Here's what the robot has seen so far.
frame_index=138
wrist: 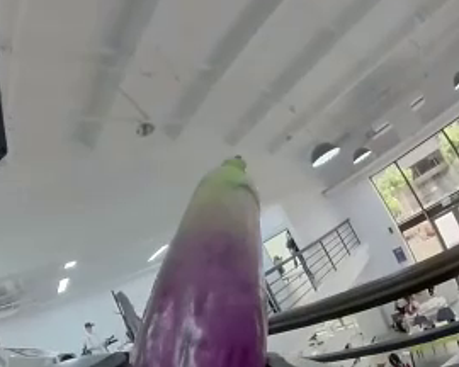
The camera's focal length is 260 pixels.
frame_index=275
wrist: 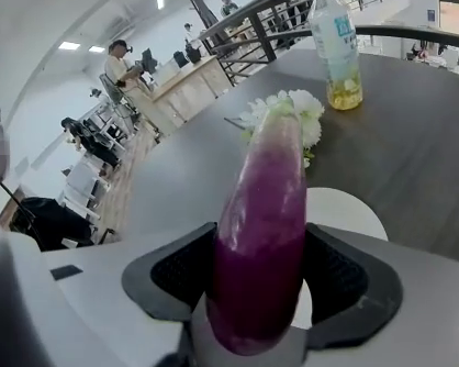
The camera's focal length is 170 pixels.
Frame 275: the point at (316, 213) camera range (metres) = 0.2
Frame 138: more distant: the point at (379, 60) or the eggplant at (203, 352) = point at (379, 60)
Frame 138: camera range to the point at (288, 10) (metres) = 3.1
